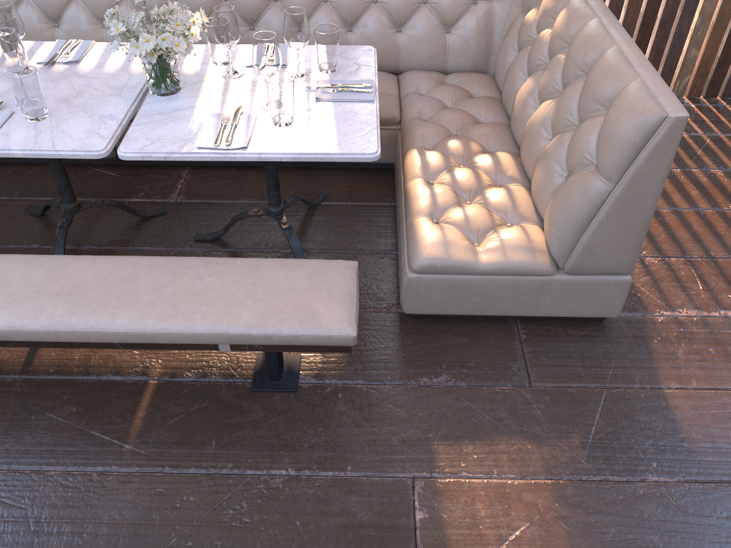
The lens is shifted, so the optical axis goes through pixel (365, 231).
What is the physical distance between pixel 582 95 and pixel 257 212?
50.4 inches

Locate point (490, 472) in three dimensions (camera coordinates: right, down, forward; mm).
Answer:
(361, 699, 1828)

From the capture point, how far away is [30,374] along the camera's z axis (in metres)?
2.08

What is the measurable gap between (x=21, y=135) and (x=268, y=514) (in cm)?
135

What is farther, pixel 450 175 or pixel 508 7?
pixel 508 7

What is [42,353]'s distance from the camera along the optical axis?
2.15 m

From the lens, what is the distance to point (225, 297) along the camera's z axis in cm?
181

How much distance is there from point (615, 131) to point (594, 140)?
0.15m

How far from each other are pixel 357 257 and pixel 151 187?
41.5 inches

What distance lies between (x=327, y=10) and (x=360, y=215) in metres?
1.05

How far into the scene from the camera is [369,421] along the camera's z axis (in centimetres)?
196

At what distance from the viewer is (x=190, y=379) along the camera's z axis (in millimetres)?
2072

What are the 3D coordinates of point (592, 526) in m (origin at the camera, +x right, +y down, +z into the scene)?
(0.61, 0.80, 1.71)

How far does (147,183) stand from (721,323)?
8.01 feet

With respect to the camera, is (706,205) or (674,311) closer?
(674,311)

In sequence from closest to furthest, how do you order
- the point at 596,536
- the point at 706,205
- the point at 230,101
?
the point at 596,536 → the point at 230,101 → the point at 706,205

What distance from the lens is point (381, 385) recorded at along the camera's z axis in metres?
2.06

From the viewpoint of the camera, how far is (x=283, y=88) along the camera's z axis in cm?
190

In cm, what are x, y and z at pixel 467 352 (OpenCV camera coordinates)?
(35, 41, 217)

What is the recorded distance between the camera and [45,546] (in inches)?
65.2

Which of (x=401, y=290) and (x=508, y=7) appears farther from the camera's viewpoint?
(x=508, y=7)

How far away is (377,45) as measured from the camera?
10.1 feet

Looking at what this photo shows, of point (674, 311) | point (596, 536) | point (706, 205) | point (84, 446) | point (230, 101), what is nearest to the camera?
point (596, 536)
